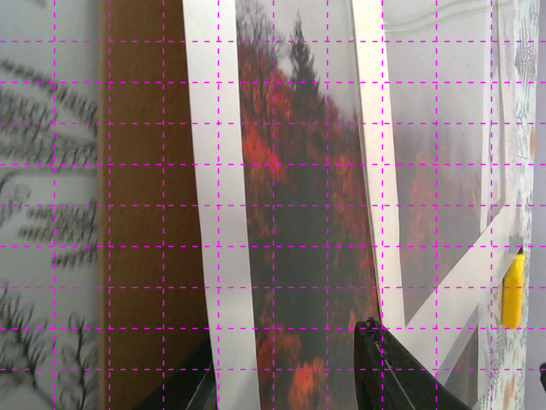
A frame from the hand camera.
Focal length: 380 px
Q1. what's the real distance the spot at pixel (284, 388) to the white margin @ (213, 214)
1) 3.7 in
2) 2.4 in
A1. 2

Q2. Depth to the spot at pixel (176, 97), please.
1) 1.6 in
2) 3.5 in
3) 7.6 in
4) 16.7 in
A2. 2

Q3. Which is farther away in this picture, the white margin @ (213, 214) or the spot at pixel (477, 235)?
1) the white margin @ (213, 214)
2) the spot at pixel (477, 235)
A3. 2

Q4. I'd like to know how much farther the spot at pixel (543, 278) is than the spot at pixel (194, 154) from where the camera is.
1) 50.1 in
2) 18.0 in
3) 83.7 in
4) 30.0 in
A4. 2

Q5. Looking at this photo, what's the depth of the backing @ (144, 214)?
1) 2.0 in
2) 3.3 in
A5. 2

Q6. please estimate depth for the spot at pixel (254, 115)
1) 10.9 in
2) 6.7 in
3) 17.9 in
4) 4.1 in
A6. 4

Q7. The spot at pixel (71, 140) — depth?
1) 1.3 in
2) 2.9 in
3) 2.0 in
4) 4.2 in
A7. 2

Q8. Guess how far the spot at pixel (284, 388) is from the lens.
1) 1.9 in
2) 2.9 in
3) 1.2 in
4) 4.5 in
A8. 4

